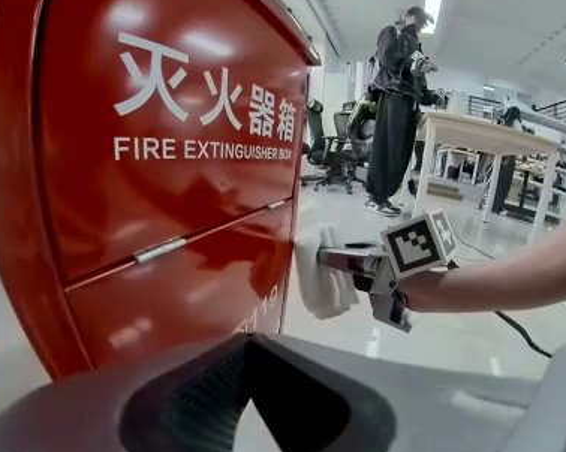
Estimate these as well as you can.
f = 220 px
**From the person seen at (394, 108), how far is the cloth seen at (319, 279)?
[A] 1443.8 centimetres
[B] 696.6 centimetres
[C] 162.2 centimetres
[D] 336.1 centimetres**
[C] 162.2 centimetres

**In this image, which is closer: the person seen at (394, 108) or the cloth seen at (319, 279)?
[A] the cloth
[B] the person**
[A] the cloth

**Quick one: depth of pixel (111, 232)?
[A] 9.5 centimetres
[B] 16.1 centimetres**
[A] 9.5 centimetres

**Compute the depth of pixel (195, 142) in camera coordinates.
[A] 24.5 centimetres
[B] 13.5 centimetres**
[B] 13.5 centimetres

**Estimate, in the real 3D scene, the distance from pixel (399, 213) to pixel (449, 169).
[A] 393.1 centimetres
[B] 725.6 centimetres**
[A] 393.1 centimetres

